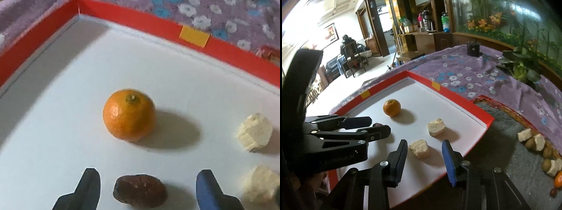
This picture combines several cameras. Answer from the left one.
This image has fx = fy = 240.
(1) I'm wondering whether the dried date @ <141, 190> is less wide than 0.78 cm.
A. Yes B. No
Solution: B.
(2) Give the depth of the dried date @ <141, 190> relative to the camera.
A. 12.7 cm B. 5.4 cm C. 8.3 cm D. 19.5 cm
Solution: A.
